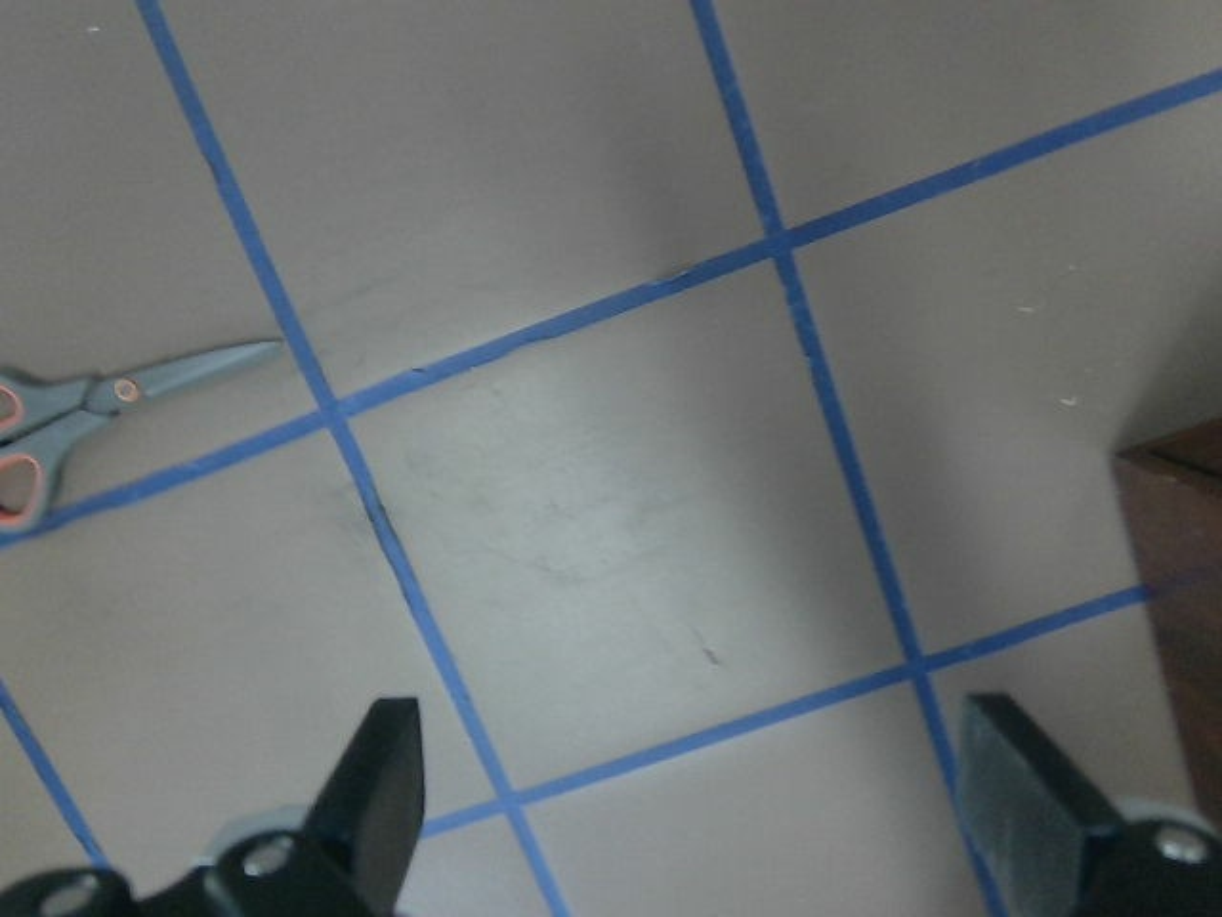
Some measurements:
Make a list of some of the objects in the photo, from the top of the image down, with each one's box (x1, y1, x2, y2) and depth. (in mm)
- scissors with orange handles: [0, 340, 283, 535]; 448 mm
- brown wooden box: [1115, 420, 1222, 825]; 401 mm

